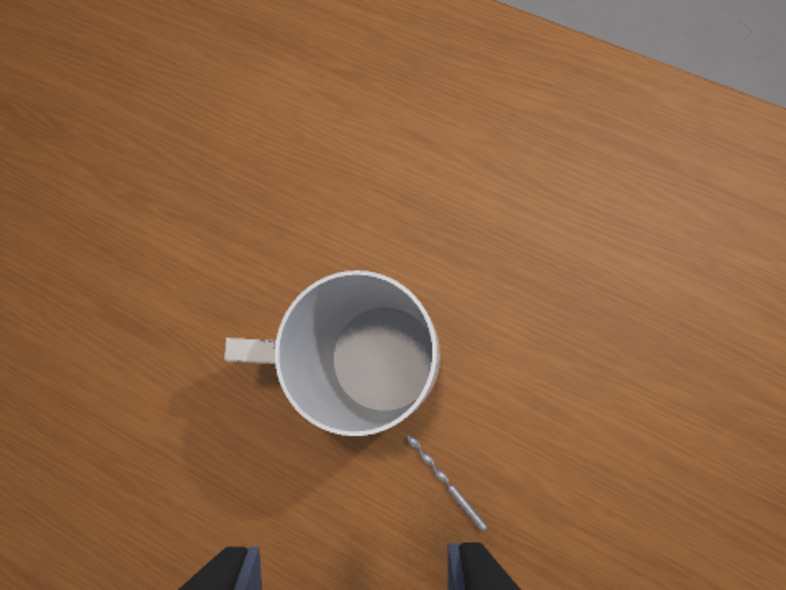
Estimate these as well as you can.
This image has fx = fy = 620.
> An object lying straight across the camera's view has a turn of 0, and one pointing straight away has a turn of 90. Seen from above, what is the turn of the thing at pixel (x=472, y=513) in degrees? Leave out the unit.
50
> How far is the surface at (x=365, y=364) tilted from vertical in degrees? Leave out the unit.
90
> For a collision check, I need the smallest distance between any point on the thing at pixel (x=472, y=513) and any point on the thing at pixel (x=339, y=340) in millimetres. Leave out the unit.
14
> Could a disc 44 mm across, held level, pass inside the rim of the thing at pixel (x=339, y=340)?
Yes.
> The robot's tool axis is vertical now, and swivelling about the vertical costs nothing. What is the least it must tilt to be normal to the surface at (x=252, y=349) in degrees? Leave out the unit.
1
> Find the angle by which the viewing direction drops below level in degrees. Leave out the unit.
79
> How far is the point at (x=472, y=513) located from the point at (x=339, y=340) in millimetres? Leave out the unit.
119
